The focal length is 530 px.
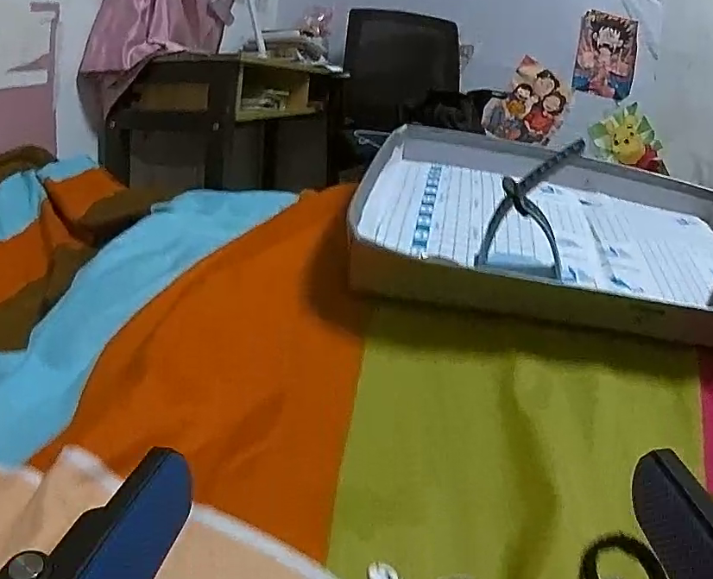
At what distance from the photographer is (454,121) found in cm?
164.8

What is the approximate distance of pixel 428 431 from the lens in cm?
27.2

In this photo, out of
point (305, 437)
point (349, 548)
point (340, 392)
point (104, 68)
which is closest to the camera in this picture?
point (349, 548)

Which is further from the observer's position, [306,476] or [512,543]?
[306,476]

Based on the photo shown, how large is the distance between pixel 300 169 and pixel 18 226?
166.8cm

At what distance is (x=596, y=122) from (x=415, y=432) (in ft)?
6.954

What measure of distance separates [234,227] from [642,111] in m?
2.011

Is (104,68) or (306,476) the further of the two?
(104,68)

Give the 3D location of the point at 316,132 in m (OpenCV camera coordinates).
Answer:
(-0.181, -0.674, 2.223)

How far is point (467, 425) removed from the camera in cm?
27.3

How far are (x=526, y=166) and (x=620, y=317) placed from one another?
9.90 inches

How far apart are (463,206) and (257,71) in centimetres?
105.1

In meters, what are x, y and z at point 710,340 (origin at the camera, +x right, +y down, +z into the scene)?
(0.227, 0.032, 0.287)

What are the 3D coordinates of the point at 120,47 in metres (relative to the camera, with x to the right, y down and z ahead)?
(-0.559, -0.556, 1.057)

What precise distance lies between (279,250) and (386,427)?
146mm

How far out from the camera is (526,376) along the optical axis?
0.290m

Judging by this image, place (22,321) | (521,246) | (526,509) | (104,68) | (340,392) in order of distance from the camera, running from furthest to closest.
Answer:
1. (104,68)
2. (22,321)
3. (521,246)
4. (340,392)
5. (526,509)

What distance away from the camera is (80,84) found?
107.7cm

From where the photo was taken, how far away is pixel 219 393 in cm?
27.4

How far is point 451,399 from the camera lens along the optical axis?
286 millimetres

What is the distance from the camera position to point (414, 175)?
47.3cm

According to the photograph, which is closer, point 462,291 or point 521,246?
point 462,291

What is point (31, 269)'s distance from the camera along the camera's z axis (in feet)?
2.085
